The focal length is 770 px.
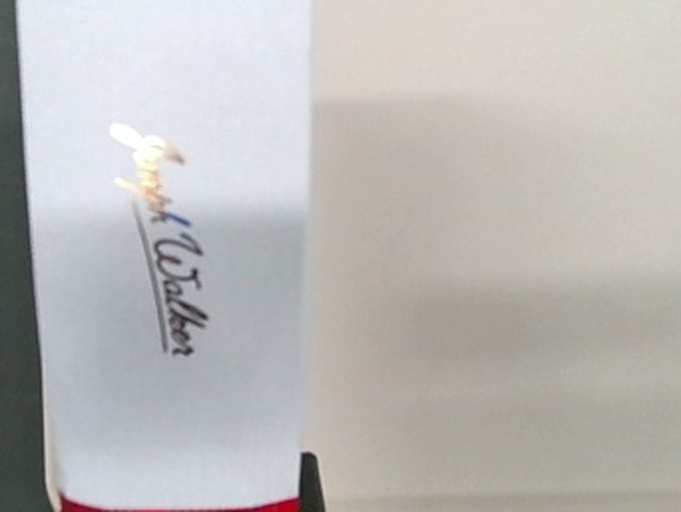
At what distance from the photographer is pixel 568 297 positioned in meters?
0.38

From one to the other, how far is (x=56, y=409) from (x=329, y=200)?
0.831ft

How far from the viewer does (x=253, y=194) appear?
10.0cm

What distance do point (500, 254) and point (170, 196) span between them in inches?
11.31

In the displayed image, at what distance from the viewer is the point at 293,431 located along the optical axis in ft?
0.35

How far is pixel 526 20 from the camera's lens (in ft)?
1.16

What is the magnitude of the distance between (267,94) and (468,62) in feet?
0.88

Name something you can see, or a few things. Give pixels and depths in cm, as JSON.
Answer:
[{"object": "tray", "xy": [602, 248], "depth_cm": 37.8}]

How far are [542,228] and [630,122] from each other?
62 millimetres

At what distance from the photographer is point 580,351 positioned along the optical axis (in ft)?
1.26

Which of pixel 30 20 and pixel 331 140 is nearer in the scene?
pixel 30 20

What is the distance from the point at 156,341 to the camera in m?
0.10

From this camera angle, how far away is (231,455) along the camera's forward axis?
0.345 feet

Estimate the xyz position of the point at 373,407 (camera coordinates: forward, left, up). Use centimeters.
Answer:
(37.0, -1.4, -7.1)

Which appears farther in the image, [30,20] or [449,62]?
[449,62]

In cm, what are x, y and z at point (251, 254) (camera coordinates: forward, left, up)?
(10.1, 1.2, 0.0)

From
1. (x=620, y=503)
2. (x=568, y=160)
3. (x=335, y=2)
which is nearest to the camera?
(x=335, y=2)

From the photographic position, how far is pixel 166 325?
102 mm
